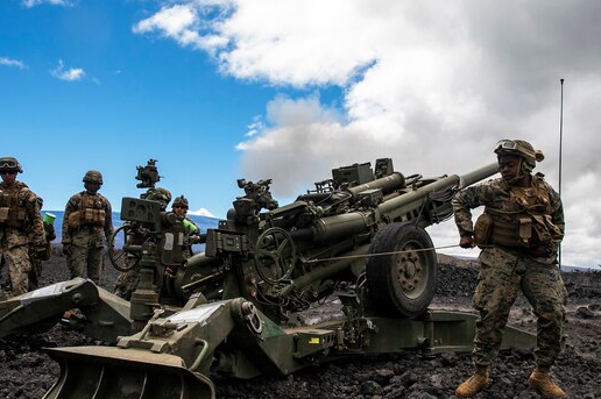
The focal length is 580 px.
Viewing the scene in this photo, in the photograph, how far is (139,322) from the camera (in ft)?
16.7

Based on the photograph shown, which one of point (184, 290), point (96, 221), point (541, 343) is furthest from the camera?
point (96, 221)

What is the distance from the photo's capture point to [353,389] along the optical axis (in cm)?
516

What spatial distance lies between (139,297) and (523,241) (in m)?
3.29

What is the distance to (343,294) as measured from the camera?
18.2ft

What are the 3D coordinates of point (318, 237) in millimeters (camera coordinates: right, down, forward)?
(188, 398, 5989)

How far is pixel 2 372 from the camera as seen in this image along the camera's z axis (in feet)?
17.2

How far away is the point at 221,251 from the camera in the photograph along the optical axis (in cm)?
519

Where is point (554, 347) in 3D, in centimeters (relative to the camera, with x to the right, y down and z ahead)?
(214, 124, 485)

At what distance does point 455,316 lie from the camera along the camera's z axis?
646 cm

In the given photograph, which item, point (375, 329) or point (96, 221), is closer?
point (375, 329)

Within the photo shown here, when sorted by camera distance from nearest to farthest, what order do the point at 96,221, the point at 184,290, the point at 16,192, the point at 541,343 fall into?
the point at 541,343, the point at 184,290, the point at 16,192, the point at 96,221

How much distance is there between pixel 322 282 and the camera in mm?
6469

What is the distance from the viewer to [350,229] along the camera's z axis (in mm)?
6360

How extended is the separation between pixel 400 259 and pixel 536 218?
1.68 meters

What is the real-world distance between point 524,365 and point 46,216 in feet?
23.8

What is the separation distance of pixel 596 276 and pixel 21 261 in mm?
17206

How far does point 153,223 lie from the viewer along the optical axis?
5.12 meters

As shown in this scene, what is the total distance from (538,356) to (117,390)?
3.43 m

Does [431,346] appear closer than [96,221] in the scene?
Yes

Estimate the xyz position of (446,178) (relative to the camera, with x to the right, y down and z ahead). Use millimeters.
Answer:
(2105, -299, 8359)

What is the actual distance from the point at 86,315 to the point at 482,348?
3.83 m

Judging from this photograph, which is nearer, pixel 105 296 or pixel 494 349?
pixel 494 349
